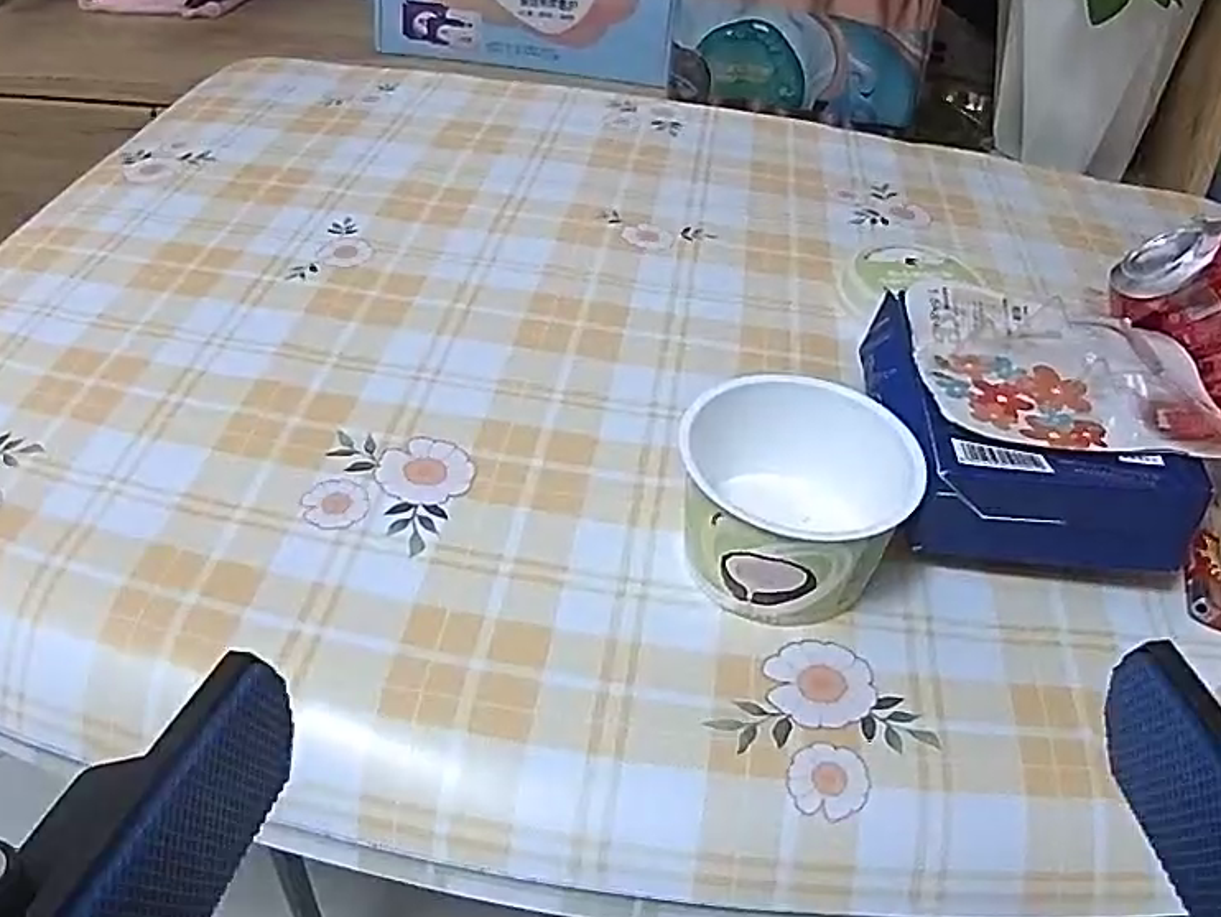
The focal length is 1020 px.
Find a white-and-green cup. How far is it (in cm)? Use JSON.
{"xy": [800, 488], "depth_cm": 38.9}
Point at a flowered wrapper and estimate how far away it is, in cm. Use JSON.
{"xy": [1029, 379], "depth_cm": 41.5}
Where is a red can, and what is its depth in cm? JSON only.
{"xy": [1218, 313], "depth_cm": 46.0}
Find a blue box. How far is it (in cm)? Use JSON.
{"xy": [1034, 488], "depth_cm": 35.2}
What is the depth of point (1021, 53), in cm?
76.7
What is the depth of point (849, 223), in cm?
62.0
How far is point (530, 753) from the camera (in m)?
0.296
